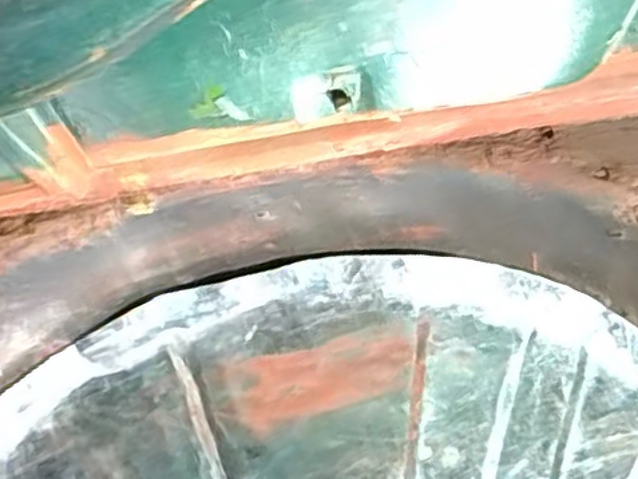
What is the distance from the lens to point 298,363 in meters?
0.47

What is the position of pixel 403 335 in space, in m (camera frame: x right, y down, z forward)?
(0.053, 0.057, 0.466)

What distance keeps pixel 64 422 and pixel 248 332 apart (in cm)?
10.6

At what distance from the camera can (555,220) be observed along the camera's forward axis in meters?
0.42

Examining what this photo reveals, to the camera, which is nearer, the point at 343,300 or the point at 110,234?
the point at 110,234

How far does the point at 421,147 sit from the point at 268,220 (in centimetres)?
10.0

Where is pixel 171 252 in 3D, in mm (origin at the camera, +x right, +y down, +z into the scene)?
(-78, 6, 457)

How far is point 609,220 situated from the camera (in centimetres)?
39.1

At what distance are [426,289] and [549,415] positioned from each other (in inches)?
4.12

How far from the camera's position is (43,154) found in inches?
12.79

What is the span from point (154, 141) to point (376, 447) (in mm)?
208

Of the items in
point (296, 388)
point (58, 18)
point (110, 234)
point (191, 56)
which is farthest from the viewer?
point (296, 388)

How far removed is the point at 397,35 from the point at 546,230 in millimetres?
172

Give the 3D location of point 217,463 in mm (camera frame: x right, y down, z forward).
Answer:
(-51, 121, 448)

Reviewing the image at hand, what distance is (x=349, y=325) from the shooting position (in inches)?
18.65

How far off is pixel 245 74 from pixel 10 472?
0.27 meters

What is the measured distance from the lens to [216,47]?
0.30 m

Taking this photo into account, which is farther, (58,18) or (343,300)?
(343,300)

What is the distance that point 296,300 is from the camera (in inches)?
18.95

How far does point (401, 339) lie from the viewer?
46.6 cm

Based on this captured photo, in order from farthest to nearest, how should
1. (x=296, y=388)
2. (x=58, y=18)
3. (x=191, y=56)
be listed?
(x=296, y=388)
(x=191, y=56)
(x=58, y=18)

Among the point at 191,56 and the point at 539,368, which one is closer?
the point at 191,56

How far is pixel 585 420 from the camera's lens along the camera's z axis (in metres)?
0.44
